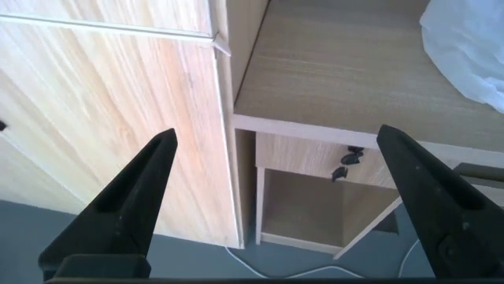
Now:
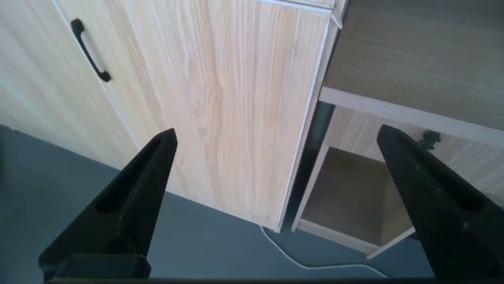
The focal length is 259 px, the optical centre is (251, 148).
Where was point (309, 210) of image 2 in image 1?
[269, 222]
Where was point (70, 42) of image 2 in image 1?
out of view
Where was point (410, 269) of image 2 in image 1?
[376, 263]
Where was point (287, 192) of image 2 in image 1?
[236, 214]
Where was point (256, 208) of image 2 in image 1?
[211, 232]
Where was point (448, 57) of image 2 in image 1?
[364, 64]
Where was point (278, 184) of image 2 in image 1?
[224, 208]
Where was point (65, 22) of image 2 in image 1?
out of view
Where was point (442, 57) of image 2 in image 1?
[359, 64]
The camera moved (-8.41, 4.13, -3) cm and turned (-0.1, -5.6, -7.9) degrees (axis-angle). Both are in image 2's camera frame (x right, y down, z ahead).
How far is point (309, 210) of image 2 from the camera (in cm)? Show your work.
In image 1: (269, 222)
Lens distortion: small
Corrected for the turn = (269, 222) rotated by (0.1, 5.6, 7.9) degrees = (284, 226)
Parallax in x = 284 − 309 = -25 px
Pixels from centre = 284 − 251 = 33 px
Depth = (focal length × move right − pixels from centre × move ahead) / parallax = (259 × (-8.41) − 33 × (-3)) / (-25) = (-2178.19 − (-99)) / (-25) = -2079.19 / (-25) = 83.2 cm
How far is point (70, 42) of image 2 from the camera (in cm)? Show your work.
In image 1: out of view, so can't triangulate
Depth ≈ 45.9 cm
